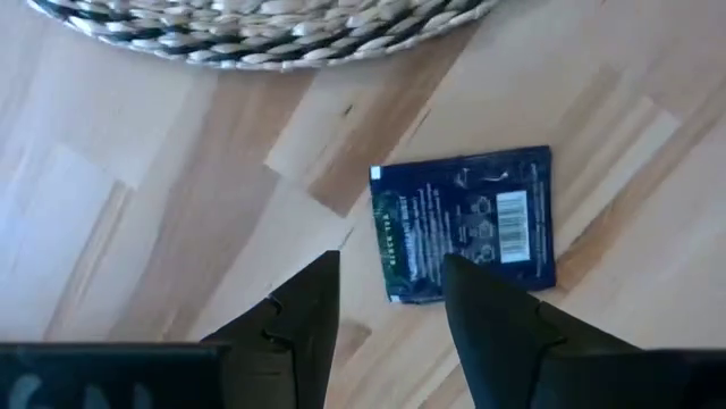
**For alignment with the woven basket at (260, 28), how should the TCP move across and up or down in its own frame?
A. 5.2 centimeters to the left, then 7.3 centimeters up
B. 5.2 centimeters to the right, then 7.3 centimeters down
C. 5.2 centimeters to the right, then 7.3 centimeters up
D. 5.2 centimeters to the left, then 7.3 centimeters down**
A

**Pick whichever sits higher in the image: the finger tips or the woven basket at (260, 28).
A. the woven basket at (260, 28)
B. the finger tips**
A

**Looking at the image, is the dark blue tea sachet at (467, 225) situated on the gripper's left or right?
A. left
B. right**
B

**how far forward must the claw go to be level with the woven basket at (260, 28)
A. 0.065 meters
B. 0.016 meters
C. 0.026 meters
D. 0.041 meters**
A

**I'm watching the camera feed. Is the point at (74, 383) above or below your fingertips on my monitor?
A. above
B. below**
B

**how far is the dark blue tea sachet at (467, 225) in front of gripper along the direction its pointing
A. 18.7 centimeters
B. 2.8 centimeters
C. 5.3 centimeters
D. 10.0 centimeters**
C

